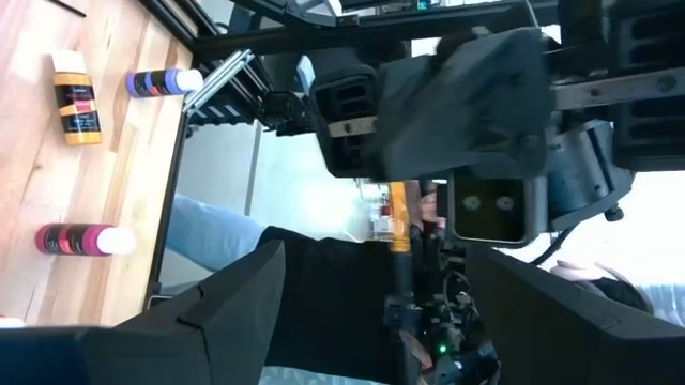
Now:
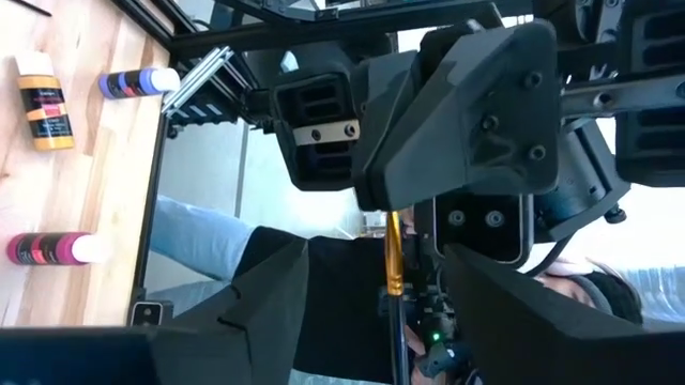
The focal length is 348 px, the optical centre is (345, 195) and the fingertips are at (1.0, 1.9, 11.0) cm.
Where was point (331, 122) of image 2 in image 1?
[360, 117]
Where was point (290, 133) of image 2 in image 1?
[326, 127]
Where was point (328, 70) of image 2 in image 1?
[358, 72]
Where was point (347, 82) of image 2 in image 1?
[375, 83]
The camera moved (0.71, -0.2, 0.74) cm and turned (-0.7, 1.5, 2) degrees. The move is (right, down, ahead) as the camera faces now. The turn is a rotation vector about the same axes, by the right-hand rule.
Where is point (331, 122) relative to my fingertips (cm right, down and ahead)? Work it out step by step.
Same point in image 1: (360, 117)
Lens distortion: small, but the point shifts too little to triangulate reliably
Depth ≈ 17.6 cm
Right of the camera = (x − centre x) × depth / focal length = (331 − 345) × 17.6 / 348 = -0.7 cm
Down from the camera = (y − centre y) × depth / focal length = (122 − 195) × 17.6 / 348 = -3.7 cm
From the fingertips = (right, down, depth) − fingertips = (-0.7, -3.7, 17.6) − (1.0, 1.9, 11.0) = (-1.7, -5.6, 6.6) cm
Between the fingers? no
